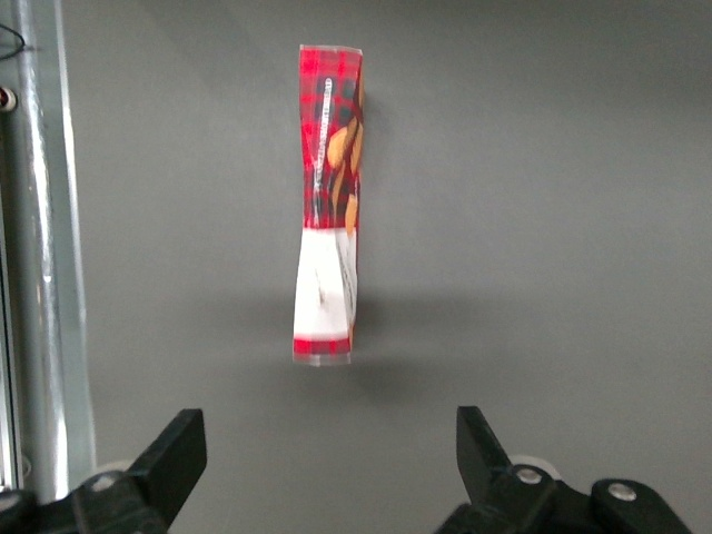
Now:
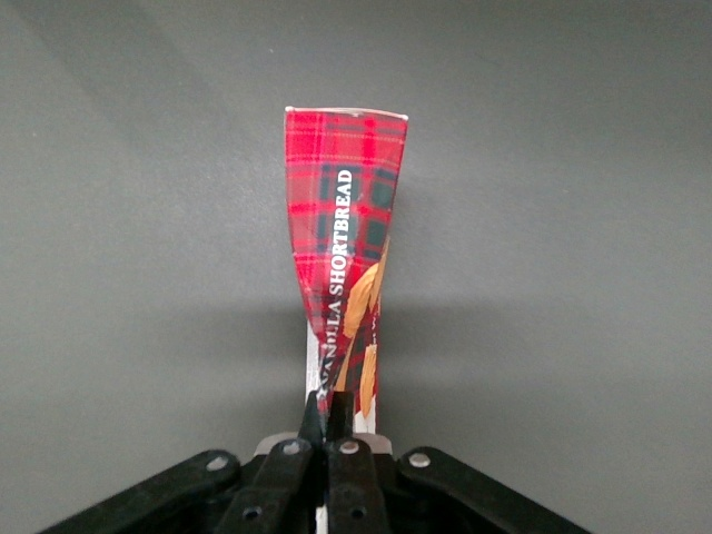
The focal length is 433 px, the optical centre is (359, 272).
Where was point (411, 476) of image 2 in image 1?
on the gripper
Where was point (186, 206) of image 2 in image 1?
[248, 133]
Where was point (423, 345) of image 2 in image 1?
[402, 227]
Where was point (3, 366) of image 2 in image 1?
[135, 236]
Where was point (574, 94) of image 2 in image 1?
[507, 58]
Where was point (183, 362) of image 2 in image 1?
[246, 235]
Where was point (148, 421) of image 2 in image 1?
[224, 273]
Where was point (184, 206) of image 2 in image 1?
[247, 133]
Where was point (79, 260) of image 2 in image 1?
[180, 168]
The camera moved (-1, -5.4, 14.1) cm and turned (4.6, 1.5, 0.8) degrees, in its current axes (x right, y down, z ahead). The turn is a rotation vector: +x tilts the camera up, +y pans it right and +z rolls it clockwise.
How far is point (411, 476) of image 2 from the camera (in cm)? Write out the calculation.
Same point in image 1: it moves with the camera, so can't triangulate
Depth ≈ 10.3 cm
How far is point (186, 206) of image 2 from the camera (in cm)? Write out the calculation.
Same point in image 1: (248, 133)
Lens distortion: small
With the camera's turn undone = (248, 133) rotated by (-4.6, -1.5, -0.8) degrees = (237, 171)
Disparity in x = 237 - 186 = 51 px
Pixels from centre = 237 - 359 = -122 px
Depth = (focal length · move right - pixels from centre · move ahead) / disparity = (433 · (-1) - (-122) · 14.1) / 51 = (-433 - (-1720.2)) / 51 = 1287.2 / 51 = 25.2 cm
